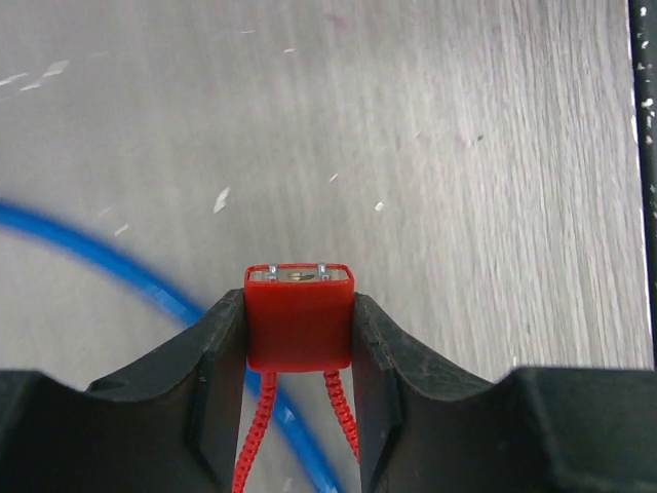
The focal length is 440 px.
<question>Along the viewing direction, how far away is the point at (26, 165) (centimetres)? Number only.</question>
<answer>20.1</answer>
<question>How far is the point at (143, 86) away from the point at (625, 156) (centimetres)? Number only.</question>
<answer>20.7</answer>
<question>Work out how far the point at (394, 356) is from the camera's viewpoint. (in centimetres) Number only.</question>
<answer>9.0</answer>
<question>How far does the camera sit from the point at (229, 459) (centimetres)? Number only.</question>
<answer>10.6</answer>
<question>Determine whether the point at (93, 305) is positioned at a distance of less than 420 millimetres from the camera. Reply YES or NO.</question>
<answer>YES</answer>
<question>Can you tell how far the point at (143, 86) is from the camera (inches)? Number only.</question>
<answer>7.6</answer>
